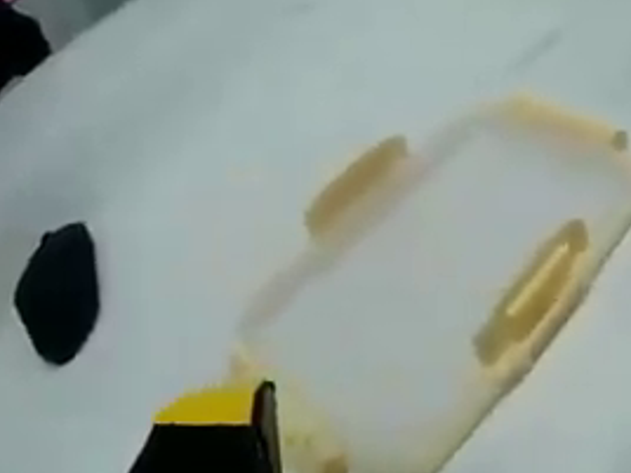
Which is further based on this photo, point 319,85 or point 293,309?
point 319,85

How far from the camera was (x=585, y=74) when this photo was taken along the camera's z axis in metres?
0.242

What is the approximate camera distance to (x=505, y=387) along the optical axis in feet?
0.526

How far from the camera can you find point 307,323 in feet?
0.710

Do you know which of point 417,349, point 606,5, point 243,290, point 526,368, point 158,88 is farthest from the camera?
point 158,88

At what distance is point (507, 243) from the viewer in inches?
7.77

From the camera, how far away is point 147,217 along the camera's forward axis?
0.321m

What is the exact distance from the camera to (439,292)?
19.8 centimetres

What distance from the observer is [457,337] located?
0.182 meters

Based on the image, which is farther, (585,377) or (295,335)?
(295,335)

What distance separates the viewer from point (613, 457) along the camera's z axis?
0.129 metres

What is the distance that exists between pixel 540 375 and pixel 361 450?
2.75 inches

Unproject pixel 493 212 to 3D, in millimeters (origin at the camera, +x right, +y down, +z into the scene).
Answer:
(78, -10, 210)

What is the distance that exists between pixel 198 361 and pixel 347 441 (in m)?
0.085

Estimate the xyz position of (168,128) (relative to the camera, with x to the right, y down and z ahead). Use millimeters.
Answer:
(-124, -80, 392)

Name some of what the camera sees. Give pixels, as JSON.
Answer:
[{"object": "clear plastic food container", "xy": [443, 290]}]

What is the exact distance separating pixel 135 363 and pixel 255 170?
0.134 m

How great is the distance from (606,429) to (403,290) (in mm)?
98
